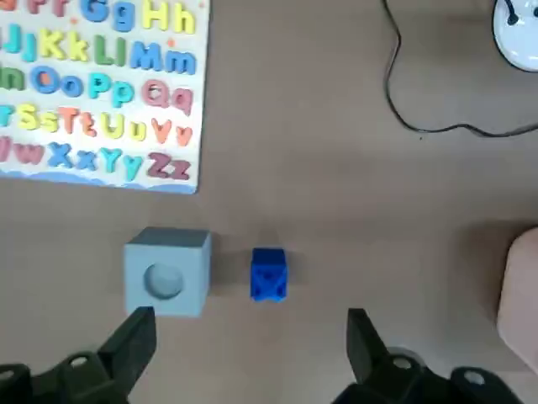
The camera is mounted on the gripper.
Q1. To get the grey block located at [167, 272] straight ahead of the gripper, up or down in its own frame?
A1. down

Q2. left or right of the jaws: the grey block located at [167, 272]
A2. left

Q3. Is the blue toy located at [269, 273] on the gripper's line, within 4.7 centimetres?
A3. no

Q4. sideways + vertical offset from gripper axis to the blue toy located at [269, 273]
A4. 0.3 centimetres to the right, 6.3 centimetres down

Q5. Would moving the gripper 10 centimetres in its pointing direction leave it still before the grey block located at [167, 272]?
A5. yes

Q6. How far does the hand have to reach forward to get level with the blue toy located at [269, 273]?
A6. 24.1 centimetres

